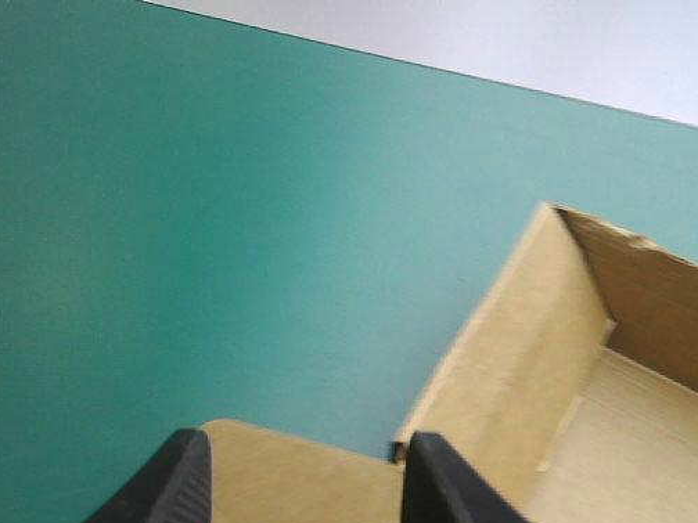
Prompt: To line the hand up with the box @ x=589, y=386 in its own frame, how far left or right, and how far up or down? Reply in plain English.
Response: You'd move 18.2 centimeters right and 13.4 centimeters down.

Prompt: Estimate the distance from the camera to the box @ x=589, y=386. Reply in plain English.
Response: The depth is 43.9 centimeters.

